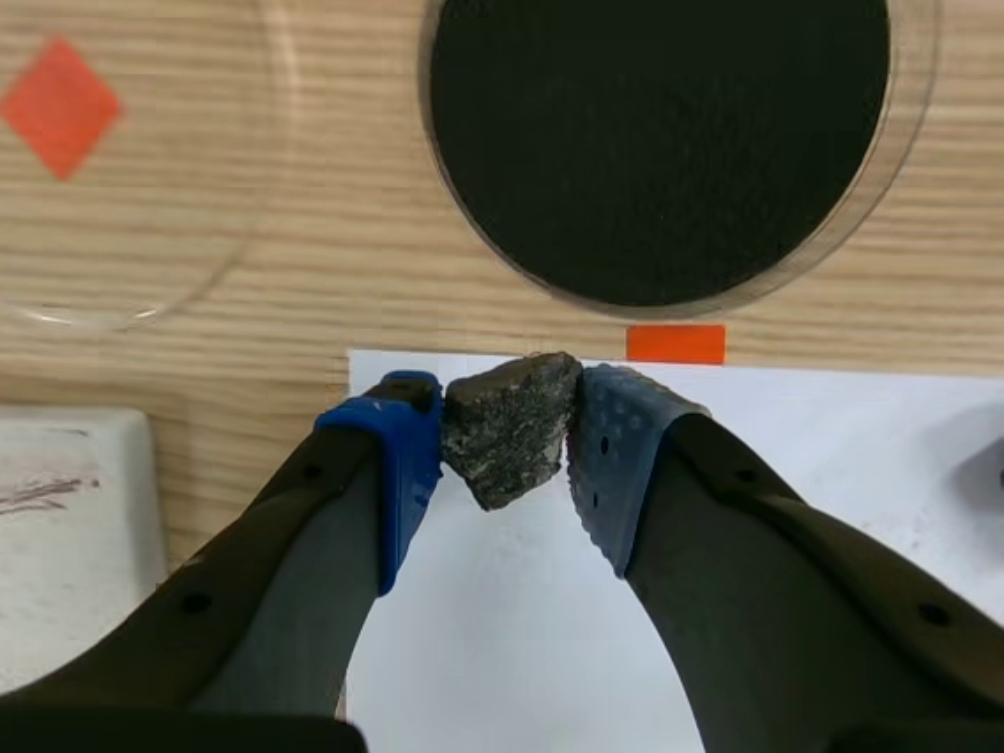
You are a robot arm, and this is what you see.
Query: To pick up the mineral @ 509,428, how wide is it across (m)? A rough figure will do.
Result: Maybe 0.03 metres.
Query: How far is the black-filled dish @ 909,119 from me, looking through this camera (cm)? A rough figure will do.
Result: Looks like 13 centimetres.
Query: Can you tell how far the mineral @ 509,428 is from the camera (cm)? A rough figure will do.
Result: Depth: 14 centimetres.
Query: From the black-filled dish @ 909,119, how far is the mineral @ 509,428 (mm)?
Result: It's about 96 millimetres.
